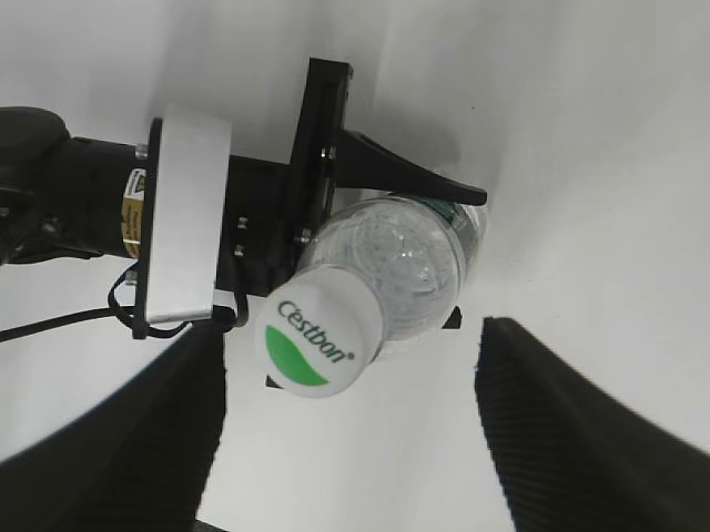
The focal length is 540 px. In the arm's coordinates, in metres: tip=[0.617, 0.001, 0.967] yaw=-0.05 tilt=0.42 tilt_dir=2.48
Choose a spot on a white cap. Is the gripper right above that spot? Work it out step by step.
White cap: pixel (318, 324)
Going straight down, the gripper lands at: (430, 268)
Offset right in the picture: about -0.018 m
Offset up in the picture: about -0.001 m
Picture right, in the arm's axes = (cos(yaw), sin(yaw)) = (cos(-0.05), sin(-0.05)) = (0.999, -0.050)
Picture up, in the arm's axes = (-sin(yaw), cos(yaw)) = (0.050, 0.999)
Move = offset right * picture right + offset up * picture up = -0.018 * (0.999, -0.050) + (-0.001) * (0.050, 0.999) = (-0.018, 0.000) m
Target = tip + move = (0.617, 0.001) + (-0.018, 0.000) = (0.599, 0.001) m
Length of the move = sqrt((-0.018)^2 + 0.000^2) = 0.018 m
Lined up (within 0.02 m)? 0.018 < 0.02, so yes
